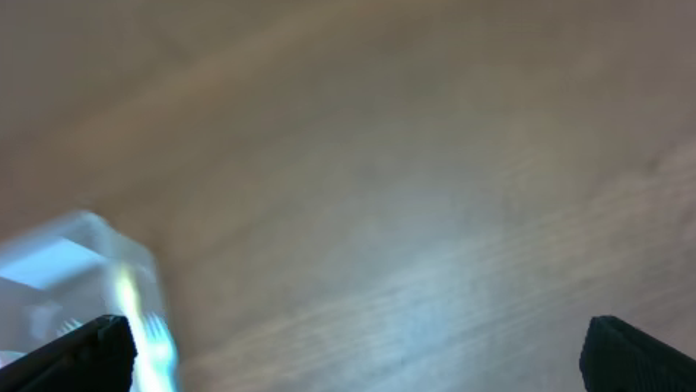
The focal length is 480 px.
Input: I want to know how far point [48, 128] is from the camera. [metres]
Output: approximately 0.64 metres
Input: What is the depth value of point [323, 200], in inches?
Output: approximately 20 inches
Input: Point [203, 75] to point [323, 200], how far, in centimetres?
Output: approximately 25 centimetres
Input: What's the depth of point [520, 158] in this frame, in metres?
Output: approximately 0.47 metres
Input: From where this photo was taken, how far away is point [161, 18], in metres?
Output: approximately 0.56 metres
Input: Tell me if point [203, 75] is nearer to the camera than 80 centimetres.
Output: yes
